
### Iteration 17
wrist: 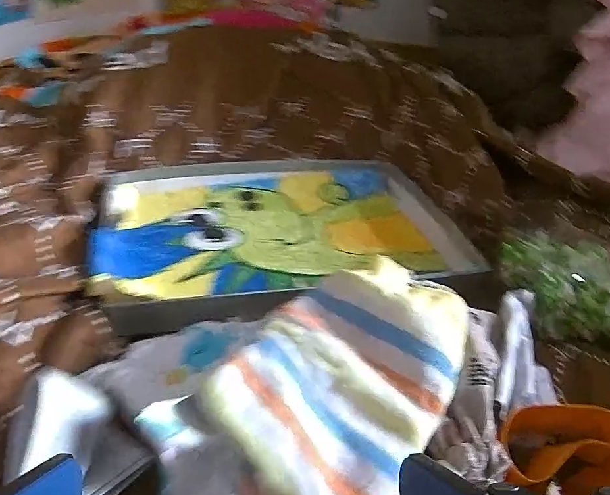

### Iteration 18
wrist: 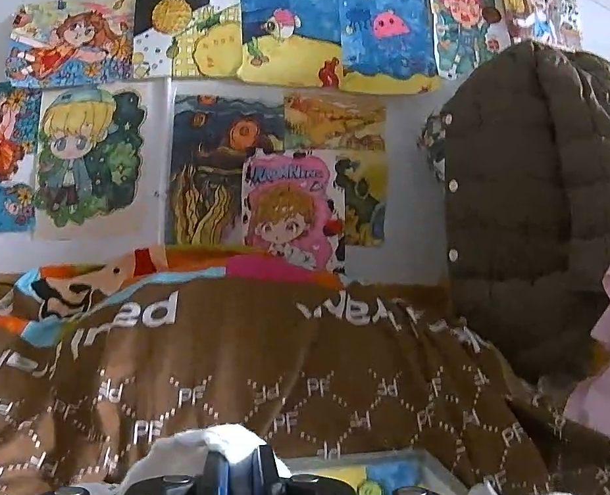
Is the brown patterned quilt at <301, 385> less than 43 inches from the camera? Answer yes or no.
yes
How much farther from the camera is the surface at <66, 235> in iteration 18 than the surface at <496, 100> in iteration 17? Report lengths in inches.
7.3
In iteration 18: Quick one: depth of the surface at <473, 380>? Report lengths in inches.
25.9
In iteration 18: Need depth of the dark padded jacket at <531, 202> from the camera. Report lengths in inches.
33.4
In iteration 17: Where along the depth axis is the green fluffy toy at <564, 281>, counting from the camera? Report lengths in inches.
15.7
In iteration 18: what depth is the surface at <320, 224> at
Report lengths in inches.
46.2
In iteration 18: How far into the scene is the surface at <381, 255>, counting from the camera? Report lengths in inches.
48.0
